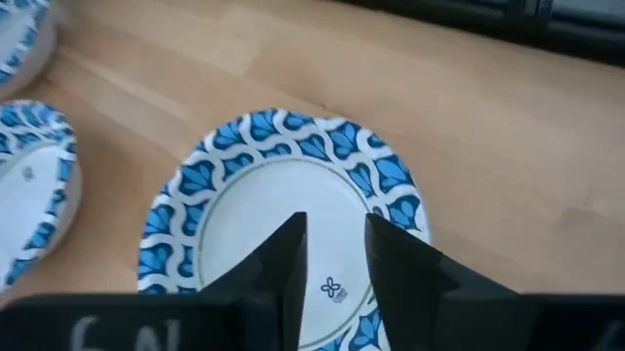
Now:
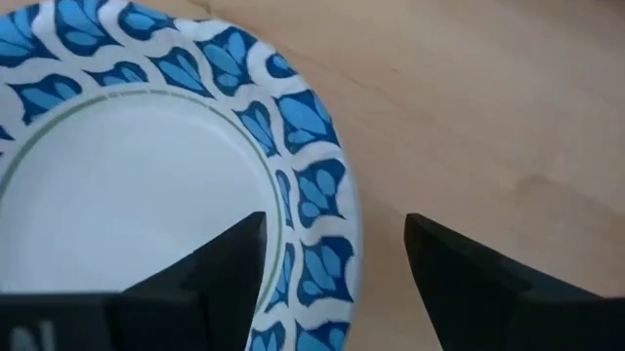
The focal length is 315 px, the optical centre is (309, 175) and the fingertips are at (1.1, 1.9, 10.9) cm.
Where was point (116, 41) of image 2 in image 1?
[279, 132]
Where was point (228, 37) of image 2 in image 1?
[345, 127]
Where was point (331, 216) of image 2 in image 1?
[412, 230]
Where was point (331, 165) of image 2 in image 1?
[410, 198]
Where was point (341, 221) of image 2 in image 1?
[418, 232]
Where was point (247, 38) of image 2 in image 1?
[355, 126]
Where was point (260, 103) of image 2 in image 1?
[363, 163]
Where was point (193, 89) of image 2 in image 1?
[319, 157]
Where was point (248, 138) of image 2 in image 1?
[353, 187]
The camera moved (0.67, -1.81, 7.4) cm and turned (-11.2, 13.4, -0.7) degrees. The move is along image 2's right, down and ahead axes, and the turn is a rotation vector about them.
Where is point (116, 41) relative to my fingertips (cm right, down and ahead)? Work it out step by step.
Same point in image 1: (279, 132)
Lens distortion: small
Corrected for the turn = (279, 132) rotated by (11.2, -13.4, 0.7) degrees = (199, 61)
Shift in x = 199 - 116 = 83 px
Pixels from centre = 199 - 309 = -110 px
Depth = (focal length * move right - pixels from centre * move ahead) / shift = (315 * 0.67 - (-110) * 7.4) / 83 = (211.05 - (-814)) / 83 = 1025.05 / 83 = 12.3 cm
Right of the camera = (x - centre x) * depth / focal length = (116 - 309) * 12.3 / 315 = -7.5 cm
Down from the camera = (y - centre y) * depth / focal length = (41 - 175) * 12.3 / 315 = -5.2 cm
From the fingertips = (right, down, depth) - fingertips = (-7.5, -5.2, 12.3) - (1.1, 1.9, 10.9) = (-8.6, -7.1, 1.4) cm
If I closed now, would that point be between the fingertips? no
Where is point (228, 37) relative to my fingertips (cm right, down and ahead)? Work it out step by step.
Same point in image 1: (345, 127)
Lens distortion: small
Corrected for the turn = (345, 127) rotated by (11.2, -13.4, 0.7) degrees = (272, 61)
Shift in x = 272 - 228 = 44 px
Pixels from centre = 272 - 309 = -37 px
Depth = (focal length * move right - pixels from centre * move ahead) / shift = (315 * 0.67 - (-37) * 7.4) / 44 = (211.05 - (-273.8)) / 44 = 484.85 / 44 = 11.0 cm
Right of the camera = (x - centre x) * depth / focal length = (228 - 309) * 11.0 / 315 = -2.8 cm
Down from the camera = (y - centre y) * depth / focal length = (37 - 175) * 11.0 / 315 = -4.8 cm
From the fingertips = (right, down, depth) - fingertips = (-2.8, -4.8, 11.0) - (1.1, 1.9, 10.9) = (-3.9, -6.7, 0.1) cm
If I closed now, would that point be between the fingertips? no
